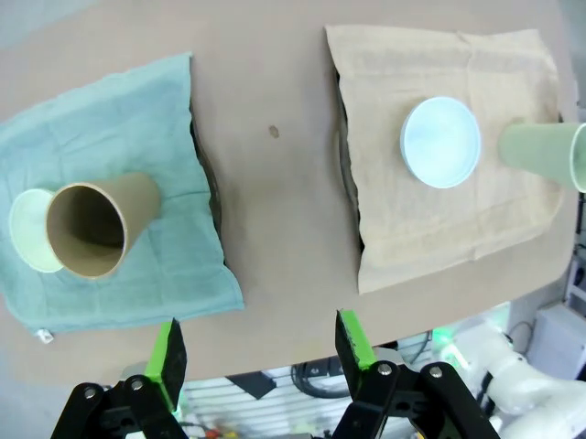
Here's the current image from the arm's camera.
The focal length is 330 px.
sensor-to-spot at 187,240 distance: 16.6 inches
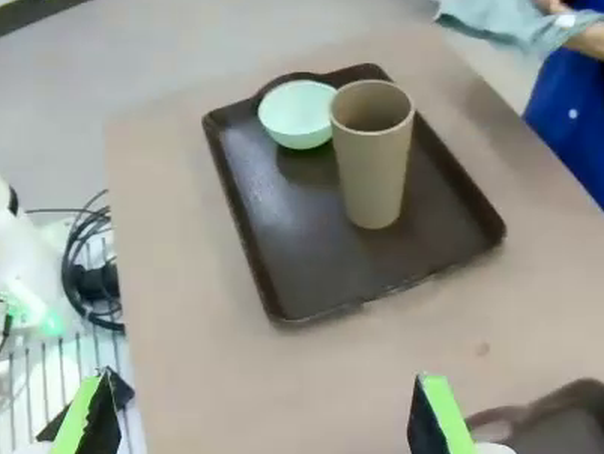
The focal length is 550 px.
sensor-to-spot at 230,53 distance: 98.2 inches
